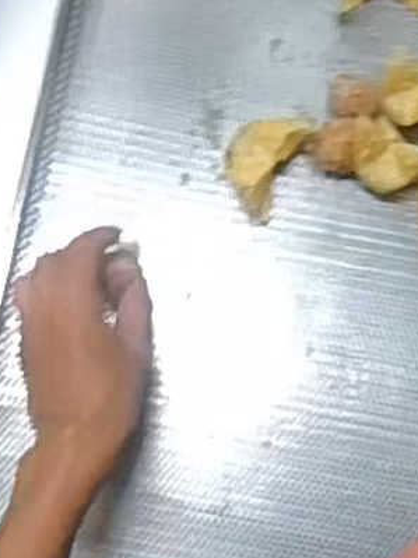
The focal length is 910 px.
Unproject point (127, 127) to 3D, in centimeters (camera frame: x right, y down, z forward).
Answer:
(-6.1, -11.4, 70.6)

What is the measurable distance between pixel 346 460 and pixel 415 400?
0.07 m

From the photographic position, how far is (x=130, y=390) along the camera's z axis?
58.8 cm

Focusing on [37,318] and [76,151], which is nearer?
[37,318]

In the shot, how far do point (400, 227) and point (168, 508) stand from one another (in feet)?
0.89

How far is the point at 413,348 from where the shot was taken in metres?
0.68

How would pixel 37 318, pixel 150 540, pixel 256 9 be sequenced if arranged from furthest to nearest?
1. pixel 256 9
2. pixel 150 540
3. pixel 37 318

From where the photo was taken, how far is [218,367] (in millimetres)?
684

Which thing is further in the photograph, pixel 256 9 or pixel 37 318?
pixel 256 9

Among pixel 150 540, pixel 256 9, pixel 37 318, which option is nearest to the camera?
pixel 37 318

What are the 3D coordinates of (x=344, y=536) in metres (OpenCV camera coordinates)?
(0.099, 0.188, 0.652)

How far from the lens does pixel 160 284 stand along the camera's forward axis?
69.8cm

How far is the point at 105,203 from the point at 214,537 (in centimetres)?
26.0

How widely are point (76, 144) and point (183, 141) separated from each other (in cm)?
8.1

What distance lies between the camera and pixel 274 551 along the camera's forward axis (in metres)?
0.65

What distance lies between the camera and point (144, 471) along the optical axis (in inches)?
26.32

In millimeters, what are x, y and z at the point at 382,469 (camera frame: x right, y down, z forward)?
(128, 140, 662)

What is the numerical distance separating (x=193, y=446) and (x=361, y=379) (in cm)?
13.5

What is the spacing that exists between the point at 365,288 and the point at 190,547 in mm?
232

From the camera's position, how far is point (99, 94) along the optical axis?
709mm

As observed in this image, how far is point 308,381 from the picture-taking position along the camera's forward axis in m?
0.68

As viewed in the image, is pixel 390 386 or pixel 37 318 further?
pixel 390 386

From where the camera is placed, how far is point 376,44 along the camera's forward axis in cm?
71.6
